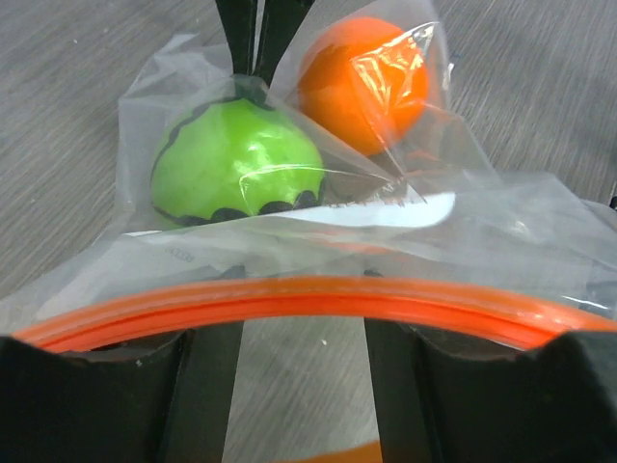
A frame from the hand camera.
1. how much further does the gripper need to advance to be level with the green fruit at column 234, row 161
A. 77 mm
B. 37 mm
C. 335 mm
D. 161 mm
B. 37 mm
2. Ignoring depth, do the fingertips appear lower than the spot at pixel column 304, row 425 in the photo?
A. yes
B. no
B. no
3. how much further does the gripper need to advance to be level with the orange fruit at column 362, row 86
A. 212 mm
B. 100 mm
B. 100 mm
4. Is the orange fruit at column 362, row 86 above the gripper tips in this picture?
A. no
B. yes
B. yes
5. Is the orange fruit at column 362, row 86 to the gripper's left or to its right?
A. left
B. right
B. right
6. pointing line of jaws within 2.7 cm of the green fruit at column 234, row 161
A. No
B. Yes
A. No
